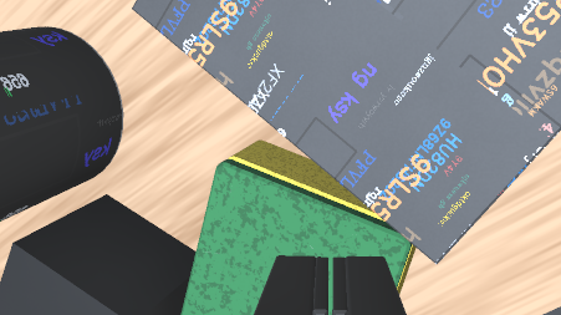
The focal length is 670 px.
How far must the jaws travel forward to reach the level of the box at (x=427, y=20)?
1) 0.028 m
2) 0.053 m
2
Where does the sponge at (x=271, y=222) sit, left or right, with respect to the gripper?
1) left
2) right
1
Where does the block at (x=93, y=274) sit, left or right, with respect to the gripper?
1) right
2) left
2
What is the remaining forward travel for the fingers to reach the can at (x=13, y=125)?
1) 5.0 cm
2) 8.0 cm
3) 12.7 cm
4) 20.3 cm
2
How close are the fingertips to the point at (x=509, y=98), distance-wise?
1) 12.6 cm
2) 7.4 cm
2
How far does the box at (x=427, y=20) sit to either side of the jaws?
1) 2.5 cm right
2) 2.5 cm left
1
